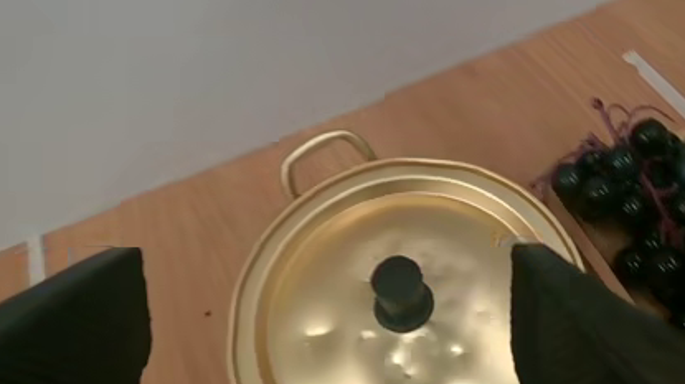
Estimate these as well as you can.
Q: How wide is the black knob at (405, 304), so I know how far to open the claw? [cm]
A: My estimate is 2.3 cm.
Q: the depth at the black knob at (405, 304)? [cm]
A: The camera is 27.4 cm from the black knob at (405, 304).
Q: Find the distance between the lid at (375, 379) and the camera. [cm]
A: 27.8 cm.
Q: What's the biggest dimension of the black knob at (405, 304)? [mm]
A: 34 mm end to end.
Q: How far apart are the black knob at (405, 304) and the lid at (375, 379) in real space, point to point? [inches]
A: ~1.4 in
